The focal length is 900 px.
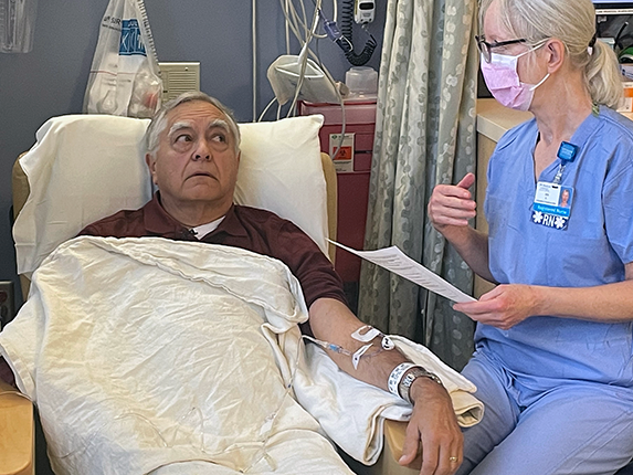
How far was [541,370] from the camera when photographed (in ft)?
6.03

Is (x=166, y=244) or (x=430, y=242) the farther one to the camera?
(x=430, y=242)

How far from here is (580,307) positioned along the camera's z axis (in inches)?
67.5

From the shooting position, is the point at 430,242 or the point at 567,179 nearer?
the point at 567,179

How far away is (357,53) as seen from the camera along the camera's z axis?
109 inches

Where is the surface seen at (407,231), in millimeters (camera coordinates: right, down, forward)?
(261, -17, 2602)

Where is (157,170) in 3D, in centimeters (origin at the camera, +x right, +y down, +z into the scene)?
(-39, -16, 220)

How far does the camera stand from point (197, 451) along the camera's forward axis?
170cm

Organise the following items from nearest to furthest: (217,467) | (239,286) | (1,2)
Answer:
(217,467), (239,286), (1,2)

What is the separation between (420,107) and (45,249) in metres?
1.07

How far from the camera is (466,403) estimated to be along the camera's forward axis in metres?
1.73

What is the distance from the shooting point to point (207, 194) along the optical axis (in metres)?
2.16

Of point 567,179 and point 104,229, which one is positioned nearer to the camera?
point 567,179

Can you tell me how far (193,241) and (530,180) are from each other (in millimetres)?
790

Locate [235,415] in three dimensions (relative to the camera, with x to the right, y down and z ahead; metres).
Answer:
(-0.16, 0.36, 1.80)

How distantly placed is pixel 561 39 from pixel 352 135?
38.3 inches

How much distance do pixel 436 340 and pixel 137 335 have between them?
106 cm

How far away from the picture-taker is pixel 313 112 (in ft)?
8.58

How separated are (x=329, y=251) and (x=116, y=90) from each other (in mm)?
732

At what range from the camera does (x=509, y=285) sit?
5.70 ft

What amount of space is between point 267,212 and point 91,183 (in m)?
0.44

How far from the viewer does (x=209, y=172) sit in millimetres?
2168

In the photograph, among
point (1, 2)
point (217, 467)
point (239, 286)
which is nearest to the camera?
point (217, 467)
